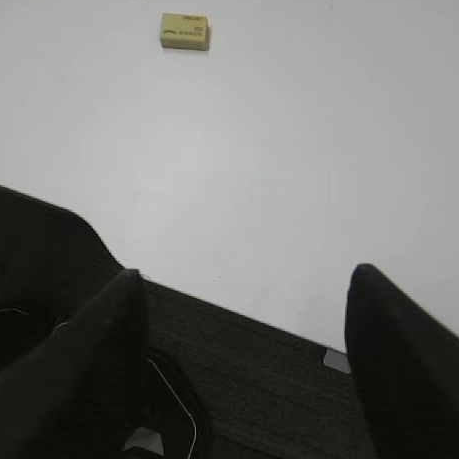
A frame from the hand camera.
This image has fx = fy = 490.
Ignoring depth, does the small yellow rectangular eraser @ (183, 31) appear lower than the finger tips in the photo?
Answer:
No.
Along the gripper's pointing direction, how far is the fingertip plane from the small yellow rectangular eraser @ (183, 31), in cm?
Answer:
Roughly 26.1 cm ahead of the tips.
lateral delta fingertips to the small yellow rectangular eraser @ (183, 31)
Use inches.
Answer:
Should be 1.6 in left.
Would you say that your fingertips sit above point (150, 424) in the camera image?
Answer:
Yes.
